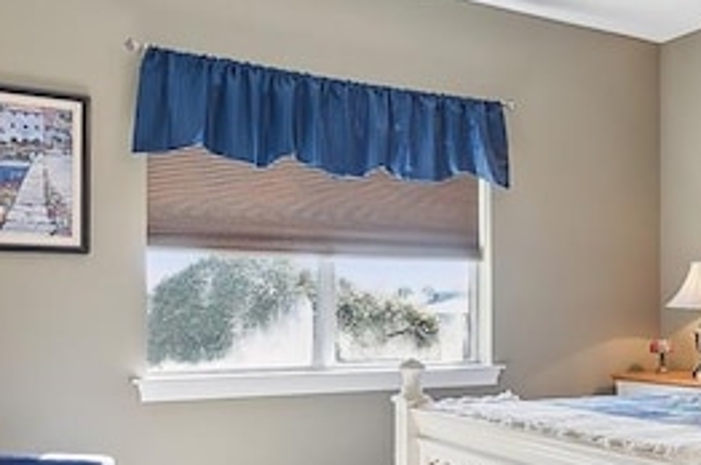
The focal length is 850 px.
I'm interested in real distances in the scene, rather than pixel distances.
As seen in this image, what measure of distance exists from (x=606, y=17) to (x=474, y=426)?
2933mm

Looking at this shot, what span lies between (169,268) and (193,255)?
0.13 m

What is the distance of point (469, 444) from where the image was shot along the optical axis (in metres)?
2.96

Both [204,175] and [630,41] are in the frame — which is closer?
[204,175]

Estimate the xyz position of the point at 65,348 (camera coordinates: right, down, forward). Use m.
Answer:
(-1.19, 0.50, 3.65)

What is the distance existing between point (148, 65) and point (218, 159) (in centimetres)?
49

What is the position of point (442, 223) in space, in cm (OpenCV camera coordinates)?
(50, -4, 452)

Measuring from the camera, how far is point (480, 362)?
4554mm

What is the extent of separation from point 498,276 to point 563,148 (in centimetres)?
88

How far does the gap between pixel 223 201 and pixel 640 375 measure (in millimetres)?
2510

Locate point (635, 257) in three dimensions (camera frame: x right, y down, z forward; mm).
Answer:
(1751, 160, 5091)

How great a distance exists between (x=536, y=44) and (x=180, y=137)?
7.06 ft

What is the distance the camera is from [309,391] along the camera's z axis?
13.3 ft

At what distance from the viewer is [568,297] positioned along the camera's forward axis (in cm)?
483

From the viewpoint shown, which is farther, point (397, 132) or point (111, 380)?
point (397, 132)

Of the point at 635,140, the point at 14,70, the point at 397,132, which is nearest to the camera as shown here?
the point at 14,70

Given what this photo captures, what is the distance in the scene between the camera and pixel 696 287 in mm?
4434

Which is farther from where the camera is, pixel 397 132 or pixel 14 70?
pixel 397 132

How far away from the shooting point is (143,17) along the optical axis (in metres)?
3.96

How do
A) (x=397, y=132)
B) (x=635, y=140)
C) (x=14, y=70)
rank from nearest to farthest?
1. (x=14, y=70)
2. (x=397, y=132)
3. (x=635, y=140)

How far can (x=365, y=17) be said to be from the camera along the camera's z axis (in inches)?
174

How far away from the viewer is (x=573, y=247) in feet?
16.0

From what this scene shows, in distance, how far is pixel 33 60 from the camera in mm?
3736
